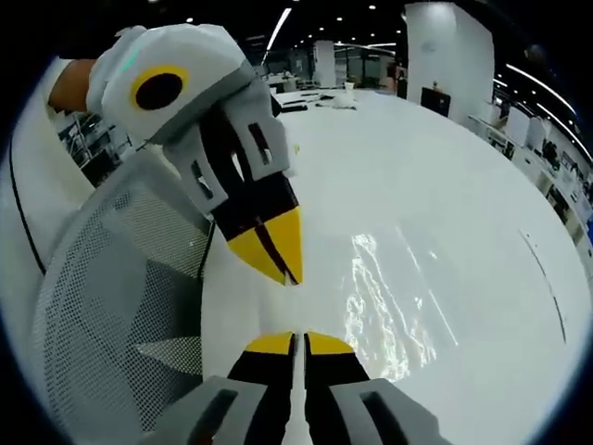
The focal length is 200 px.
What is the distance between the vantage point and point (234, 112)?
0.09 m

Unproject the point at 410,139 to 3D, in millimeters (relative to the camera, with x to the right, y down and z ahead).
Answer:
(326, -282, 447)

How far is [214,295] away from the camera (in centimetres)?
19.9

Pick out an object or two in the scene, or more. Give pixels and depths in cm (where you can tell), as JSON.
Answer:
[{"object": "bag", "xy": [390, 301], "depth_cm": 17.5}, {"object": "mesh chair", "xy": [102, 305]}]

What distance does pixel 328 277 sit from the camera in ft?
0.67

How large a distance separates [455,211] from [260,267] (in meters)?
0.32

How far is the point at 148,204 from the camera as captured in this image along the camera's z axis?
214 mm

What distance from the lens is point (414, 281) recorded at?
0.609 ft

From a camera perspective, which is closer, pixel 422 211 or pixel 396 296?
pixel 396 296

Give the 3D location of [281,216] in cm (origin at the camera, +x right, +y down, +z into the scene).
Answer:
(-0.9, -1.2, 11.1)

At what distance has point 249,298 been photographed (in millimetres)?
195

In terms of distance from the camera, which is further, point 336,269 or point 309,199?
point 309,199

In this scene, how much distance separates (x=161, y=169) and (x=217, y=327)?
24.1 centimetres

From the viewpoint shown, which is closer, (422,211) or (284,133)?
(284,133)

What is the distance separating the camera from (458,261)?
0.623ft

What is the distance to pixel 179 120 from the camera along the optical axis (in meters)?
0.08

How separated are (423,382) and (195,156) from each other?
260 millimetres

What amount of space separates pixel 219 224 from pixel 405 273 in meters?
0.19
